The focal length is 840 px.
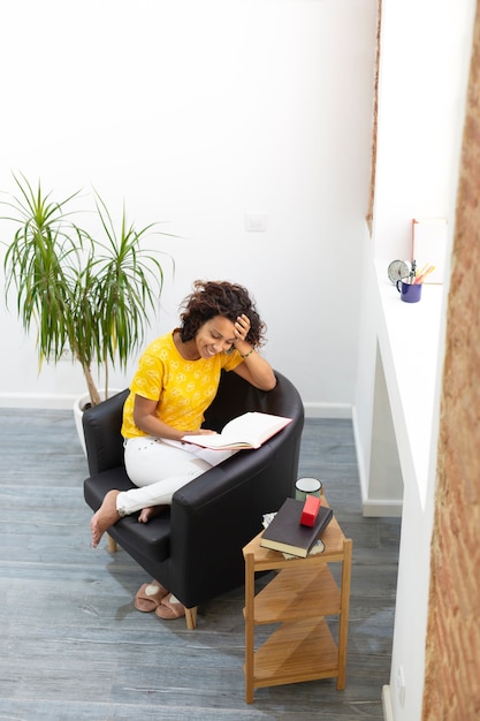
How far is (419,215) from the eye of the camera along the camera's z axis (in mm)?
3385

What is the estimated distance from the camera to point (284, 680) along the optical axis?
278 centimetres

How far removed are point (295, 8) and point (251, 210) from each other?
92 centimetres

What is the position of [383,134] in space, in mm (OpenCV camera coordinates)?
(568, -892, 3295)

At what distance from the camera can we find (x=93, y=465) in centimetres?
330

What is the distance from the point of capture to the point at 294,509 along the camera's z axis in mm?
2691

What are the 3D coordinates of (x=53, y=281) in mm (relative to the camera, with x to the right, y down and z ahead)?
(-811, -343, 3635)

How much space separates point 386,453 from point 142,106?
194 centimetres

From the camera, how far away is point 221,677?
114 inches

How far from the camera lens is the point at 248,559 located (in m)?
2.58

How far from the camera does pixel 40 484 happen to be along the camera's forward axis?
3932 millimetres

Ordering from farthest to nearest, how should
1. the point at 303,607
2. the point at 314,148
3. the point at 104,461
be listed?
the point at 314,148 > the point at 104,461 > the point at 303,607

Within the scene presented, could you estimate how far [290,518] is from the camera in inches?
104

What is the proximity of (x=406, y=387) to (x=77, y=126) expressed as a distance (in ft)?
7.48

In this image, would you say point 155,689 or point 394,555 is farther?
point 394,555

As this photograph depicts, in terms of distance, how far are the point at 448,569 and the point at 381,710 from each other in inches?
56.1

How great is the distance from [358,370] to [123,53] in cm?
190

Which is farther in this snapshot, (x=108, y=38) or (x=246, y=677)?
(x=108, y=38)

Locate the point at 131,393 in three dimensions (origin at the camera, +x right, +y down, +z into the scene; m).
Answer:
(-0.42, 0.13, 3.21)

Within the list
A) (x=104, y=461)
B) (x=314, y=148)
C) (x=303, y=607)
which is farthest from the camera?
(x=314, y=148)

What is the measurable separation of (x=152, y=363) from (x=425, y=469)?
125 cm

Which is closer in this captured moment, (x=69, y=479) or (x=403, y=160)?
(x=403, y=160)

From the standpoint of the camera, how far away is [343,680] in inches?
110
